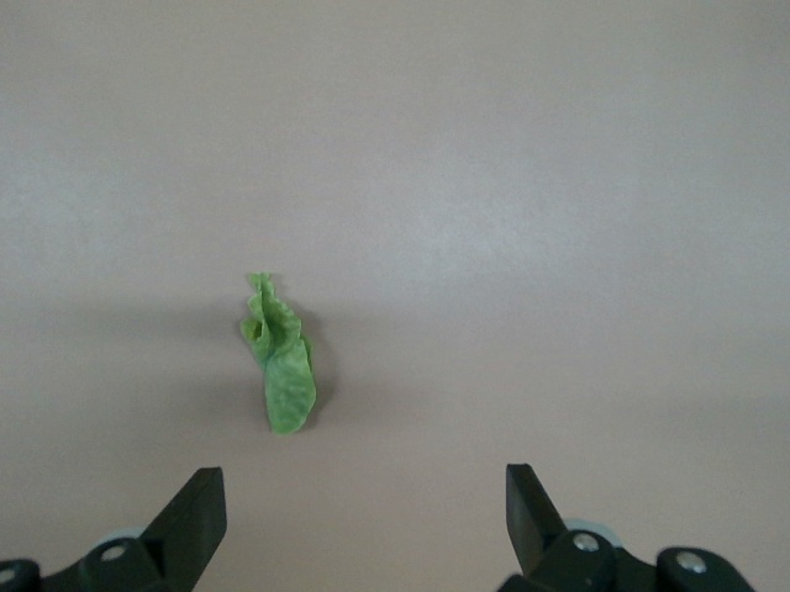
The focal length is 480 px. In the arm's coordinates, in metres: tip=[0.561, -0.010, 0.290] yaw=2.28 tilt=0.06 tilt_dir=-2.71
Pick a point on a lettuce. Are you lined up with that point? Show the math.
Lettuce: pixel (280, 348)
Spot straight below the gripper: (378, 343)
Gap right in the picture ≈ -0.091 m
Gap up in the picture ≈ -0.002 m
Picture right, in the arm's axes = (cos(yaw), sin(yaw)) = (cos(2.28), sin(2.28)) = (-0.651, 0.759)
Picture up, in the arm's axes = (-sin(yaw), cos(yaw)) = (-0.759, -0.651)
Move = gap right * picture right + gap up * picture up = -0.091 * (-0.651, 0.759) + (-0.002) * (-0.759, -0.651) = (0.061, -0.068) m
Goal = tip + move = (0.561, -0.010) + (0.061, -0.068) = (0.622, -0.078) m
Distance to move = sqrt(0.061^2 + (-0.068)^2) = 0.091 m
Lined up (within 0.02 m)? 0.091 >= 0.02, so no
